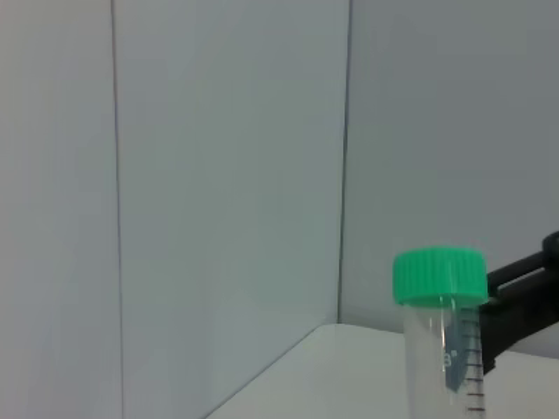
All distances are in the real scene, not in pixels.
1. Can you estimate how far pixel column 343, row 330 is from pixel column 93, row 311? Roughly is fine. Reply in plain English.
~40 cm
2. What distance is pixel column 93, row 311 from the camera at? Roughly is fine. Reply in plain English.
About 49 cm from the camera.
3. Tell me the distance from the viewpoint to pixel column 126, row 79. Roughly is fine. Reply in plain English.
Depth: 49 cm.
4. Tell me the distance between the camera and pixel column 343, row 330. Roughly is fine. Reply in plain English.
It's roughly 84 cm from the lens.
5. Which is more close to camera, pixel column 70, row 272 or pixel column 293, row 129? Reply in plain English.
Pixel column 70, row 272.
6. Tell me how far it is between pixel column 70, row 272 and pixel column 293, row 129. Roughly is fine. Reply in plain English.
Somewhere around 30 cm.
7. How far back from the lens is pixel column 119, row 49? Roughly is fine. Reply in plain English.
Close to 48 cm.
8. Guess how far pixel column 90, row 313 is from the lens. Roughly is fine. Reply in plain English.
Around 49 cm.
